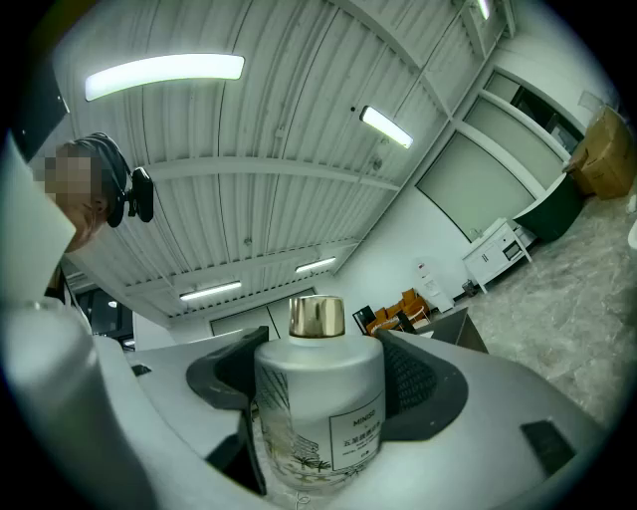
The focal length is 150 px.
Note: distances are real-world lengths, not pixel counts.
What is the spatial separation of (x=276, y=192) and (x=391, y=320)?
13.418 ft

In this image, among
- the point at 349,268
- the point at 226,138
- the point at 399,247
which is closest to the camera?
the point at 226,138

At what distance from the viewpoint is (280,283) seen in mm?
4756

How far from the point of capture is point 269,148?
1482mm

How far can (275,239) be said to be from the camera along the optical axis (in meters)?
2.856

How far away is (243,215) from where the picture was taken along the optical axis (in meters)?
2.048

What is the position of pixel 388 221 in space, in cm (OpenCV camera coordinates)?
(181.1, -97.6, 380.0)

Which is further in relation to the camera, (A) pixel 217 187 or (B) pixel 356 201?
(B) pixel 356 201

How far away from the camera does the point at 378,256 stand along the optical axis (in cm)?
426.7

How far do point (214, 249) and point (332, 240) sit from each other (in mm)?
2817

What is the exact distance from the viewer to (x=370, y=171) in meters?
2.541

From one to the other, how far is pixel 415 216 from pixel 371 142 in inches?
80.58

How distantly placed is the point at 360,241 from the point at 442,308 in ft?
9.420

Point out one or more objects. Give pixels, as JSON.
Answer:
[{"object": "bottle", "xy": [318, 397]}]

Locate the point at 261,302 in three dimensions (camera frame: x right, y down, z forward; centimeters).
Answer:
(-192.9, 142.7, 453.0)

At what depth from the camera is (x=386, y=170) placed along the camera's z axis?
2.705 meters

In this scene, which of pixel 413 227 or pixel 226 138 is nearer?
pixel 226 138

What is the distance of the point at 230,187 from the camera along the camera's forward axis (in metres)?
1.622
